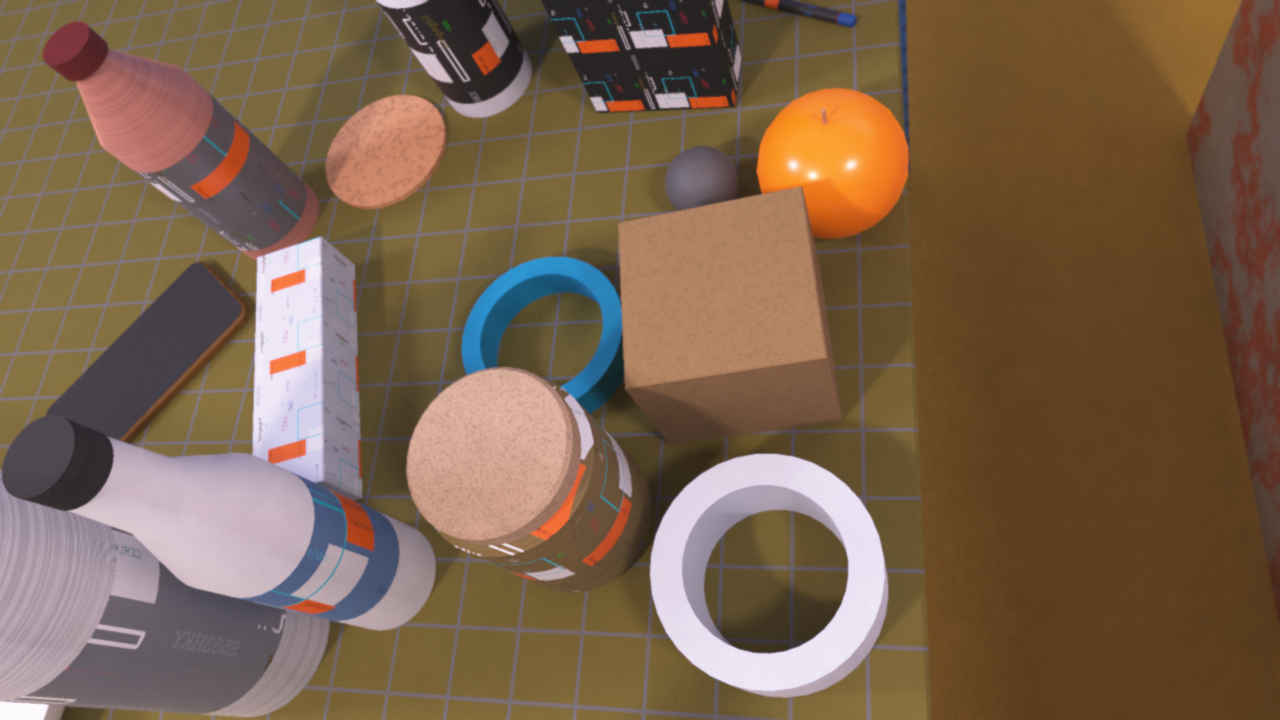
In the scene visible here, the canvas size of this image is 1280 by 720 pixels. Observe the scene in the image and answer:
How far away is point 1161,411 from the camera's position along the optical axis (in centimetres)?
102.0

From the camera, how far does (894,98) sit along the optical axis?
21.46 inches

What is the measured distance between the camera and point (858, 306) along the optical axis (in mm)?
499

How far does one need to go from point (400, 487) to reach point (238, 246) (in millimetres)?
223

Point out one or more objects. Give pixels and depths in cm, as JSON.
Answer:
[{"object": "coaster", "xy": [386, 152], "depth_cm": 64.1}, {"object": "bottle", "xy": [232, 524], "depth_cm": 36.8}]

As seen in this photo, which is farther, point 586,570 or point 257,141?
point 257,141

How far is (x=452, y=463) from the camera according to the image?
0.39 meters

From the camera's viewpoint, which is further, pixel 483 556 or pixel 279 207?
pixel 279 207

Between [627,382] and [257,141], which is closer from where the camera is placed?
[627,382]

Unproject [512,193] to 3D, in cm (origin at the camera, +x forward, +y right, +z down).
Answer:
(59.9, -8.5, -11.0)

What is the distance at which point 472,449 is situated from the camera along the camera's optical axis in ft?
1.28

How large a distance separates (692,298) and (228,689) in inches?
11.92

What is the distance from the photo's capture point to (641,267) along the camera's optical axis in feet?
1.46

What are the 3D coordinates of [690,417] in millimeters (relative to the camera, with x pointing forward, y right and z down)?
(460, 26, 29)

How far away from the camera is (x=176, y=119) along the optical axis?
52.3 cm

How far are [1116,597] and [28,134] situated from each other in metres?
1.14

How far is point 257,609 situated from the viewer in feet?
1.50

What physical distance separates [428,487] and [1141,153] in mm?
1097
